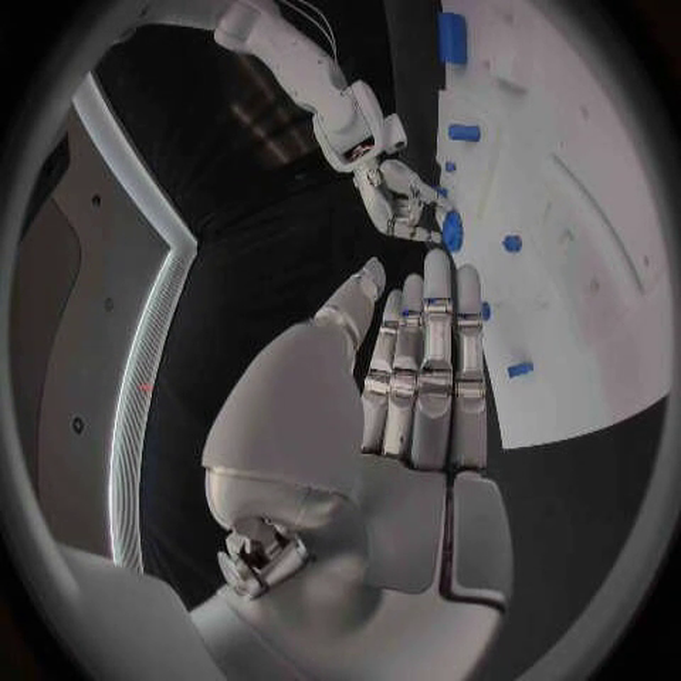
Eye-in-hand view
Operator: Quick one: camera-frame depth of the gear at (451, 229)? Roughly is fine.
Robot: Depth: 26 cm.
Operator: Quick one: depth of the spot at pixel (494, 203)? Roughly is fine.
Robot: Depth: 16 cm.
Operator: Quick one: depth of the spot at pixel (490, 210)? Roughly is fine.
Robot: Depth: 17 cm.
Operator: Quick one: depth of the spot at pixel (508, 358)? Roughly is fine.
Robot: Depth: 17 cm.
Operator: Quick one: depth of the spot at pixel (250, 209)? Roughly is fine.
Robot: Depth: 120 cm.
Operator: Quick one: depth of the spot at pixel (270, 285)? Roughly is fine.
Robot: Depth: 91 cm.
